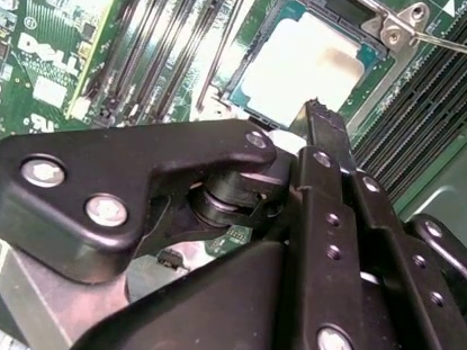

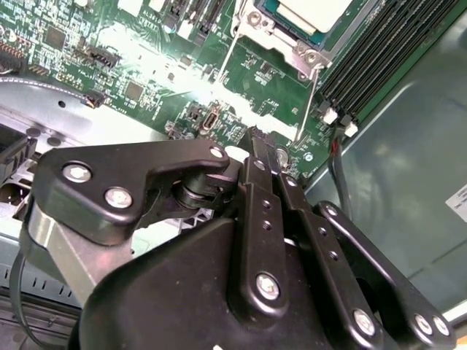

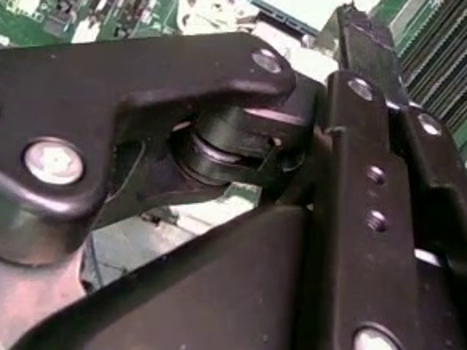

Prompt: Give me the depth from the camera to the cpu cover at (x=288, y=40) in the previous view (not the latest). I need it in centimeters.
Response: 18.7 cm

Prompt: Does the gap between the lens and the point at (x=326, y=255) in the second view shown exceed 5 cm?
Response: yes

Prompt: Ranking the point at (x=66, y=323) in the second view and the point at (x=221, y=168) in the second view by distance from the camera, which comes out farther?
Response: the point at (x=66, y=323) in the second view

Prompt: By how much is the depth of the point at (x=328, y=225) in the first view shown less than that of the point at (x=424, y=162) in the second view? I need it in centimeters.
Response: 7.4 cm

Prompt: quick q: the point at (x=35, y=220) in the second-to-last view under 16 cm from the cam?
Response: yes

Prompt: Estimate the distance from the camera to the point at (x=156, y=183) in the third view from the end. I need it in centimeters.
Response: 9.3 cm

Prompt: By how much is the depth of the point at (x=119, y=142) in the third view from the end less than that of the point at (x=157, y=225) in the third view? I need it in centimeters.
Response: 21.0 cm

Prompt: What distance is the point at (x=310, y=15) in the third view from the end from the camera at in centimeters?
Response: 17.4 cm

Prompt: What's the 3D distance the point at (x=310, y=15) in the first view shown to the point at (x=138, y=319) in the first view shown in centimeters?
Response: 14.6 cm

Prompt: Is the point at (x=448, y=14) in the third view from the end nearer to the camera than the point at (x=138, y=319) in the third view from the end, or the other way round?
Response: the point at (x=138, y=319) in the third view from the end

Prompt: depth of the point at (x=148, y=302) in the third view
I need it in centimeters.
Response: 6.8 cm

